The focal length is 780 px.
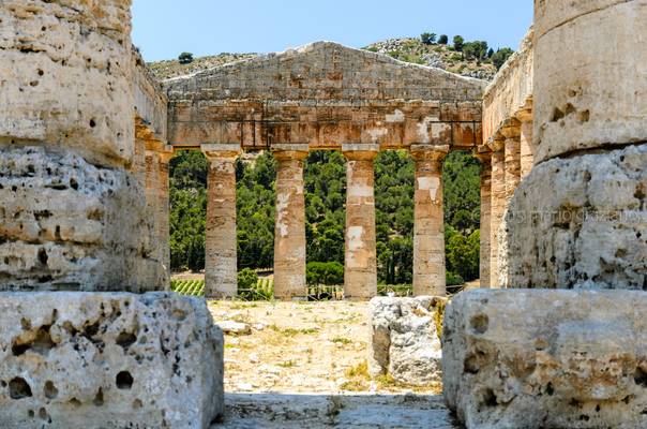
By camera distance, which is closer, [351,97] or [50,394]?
[50,394]

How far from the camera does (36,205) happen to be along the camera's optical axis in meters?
4.99

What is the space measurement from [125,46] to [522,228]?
3269 mm

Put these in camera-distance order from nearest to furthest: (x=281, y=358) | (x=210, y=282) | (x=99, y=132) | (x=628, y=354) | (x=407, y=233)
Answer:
1. (x=628, y=354)
2. (x=99, y=132)
3. (x=281, y=358)
4. (x=210, y=282)
5. (x=407, y=233)

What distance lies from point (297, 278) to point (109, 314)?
731 inches

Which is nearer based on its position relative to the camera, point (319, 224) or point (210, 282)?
point (210, 282)

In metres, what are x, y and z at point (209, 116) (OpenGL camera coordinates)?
(-3.42, 2.93, -23.31)

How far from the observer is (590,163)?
5.14 m

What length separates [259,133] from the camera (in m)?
23.3

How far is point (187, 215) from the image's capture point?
54969 mm

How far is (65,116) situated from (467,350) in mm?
3082

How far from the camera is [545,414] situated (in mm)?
4273

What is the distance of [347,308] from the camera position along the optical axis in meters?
19.4

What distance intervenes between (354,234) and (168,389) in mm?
18804

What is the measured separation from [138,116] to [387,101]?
7.87 m

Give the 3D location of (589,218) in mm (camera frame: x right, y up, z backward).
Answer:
(1724, -24, -5043)

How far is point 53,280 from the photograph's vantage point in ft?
16.3

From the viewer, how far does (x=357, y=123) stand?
23.4 metres

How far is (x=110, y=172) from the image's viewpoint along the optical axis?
5484 millimetres

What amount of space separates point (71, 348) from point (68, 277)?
2.77 ft

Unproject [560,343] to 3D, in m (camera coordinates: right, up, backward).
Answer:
(1.30, -0.71, -4.27)

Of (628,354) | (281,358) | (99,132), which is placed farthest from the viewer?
(281,358)

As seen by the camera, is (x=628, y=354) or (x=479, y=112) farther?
(x=479, y=112)
